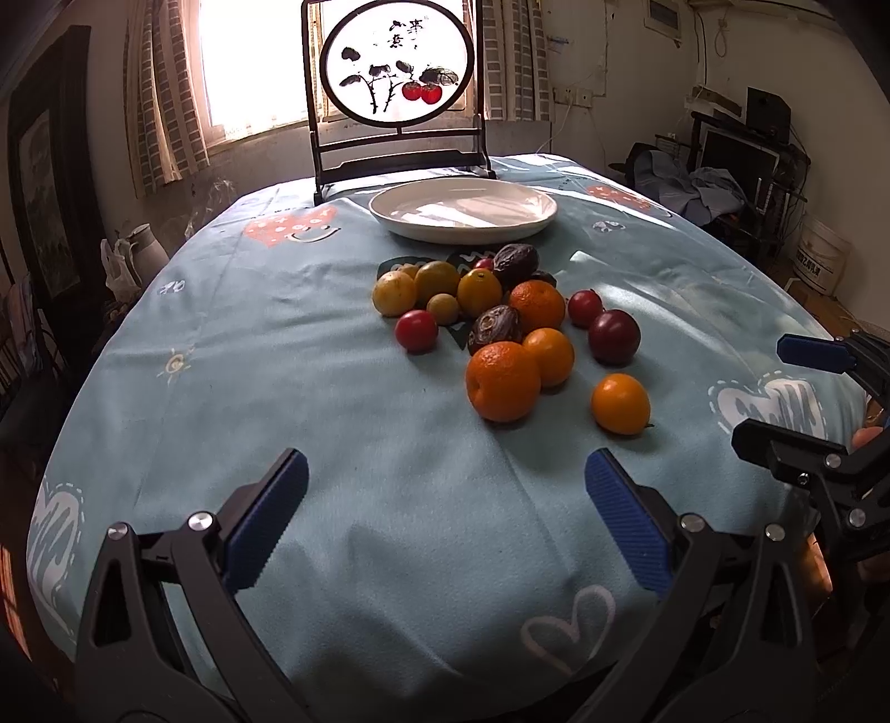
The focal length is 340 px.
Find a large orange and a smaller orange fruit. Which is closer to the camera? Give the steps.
Large orange: pixel (502, 372), depth ≈ 18.0 cm
Smaller orange fruit: pixel (480, 292), depth ≈ 25.8 cm
Depths: 18.0 < 25.8
Closer to the camera: large orange
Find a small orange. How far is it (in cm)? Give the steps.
Pixel: (551, 347)
Edges: (539, 329), (564, 380)
Size in pixels = √((564 − 539)² + (380 − 329)²) = 57 px
True size ≈ 3.6 cm
Distance = focal length × true size ÷ size in pixels = 340 × 3.6 ÷ 57 = 21.5 cm
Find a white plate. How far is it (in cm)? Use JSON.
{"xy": [455, 209], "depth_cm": 47.0}
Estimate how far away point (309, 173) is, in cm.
108.0
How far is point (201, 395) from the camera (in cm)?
21.6
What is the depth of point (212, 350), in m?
0.257
